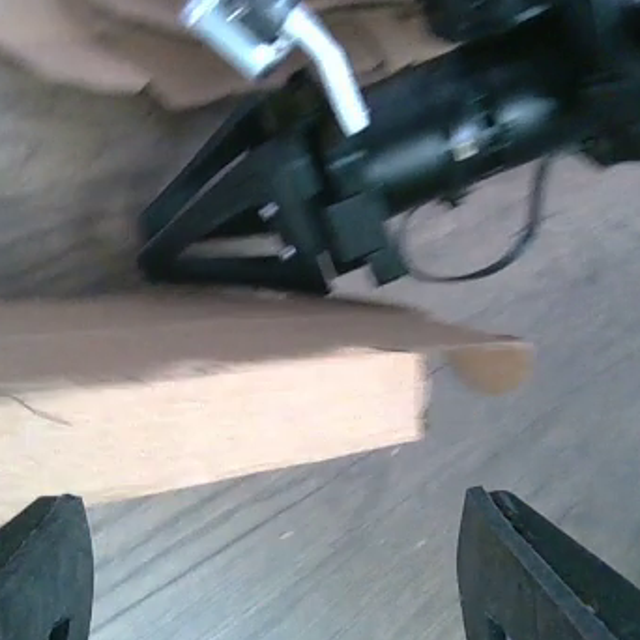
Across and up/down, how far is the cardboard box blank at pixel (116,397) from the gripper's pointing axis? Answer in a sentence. Move the gripper 0.043 meters left and 0.044 meters down.
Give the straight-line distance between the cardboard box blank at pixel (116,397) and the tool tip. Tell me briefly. My estimate: 0.113 meters.
